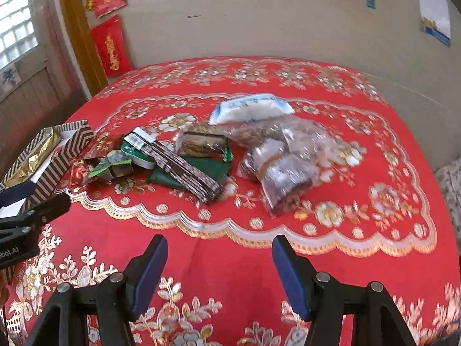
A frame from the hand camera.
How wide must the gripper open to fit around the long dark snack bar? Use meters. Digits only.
0.021
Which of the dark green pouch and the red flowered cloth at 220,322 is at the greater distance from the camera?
dark green pouch
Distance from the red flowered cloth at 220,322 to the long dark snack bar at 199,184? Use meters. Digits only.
0.126
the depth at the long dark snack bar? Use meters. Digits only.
0.192
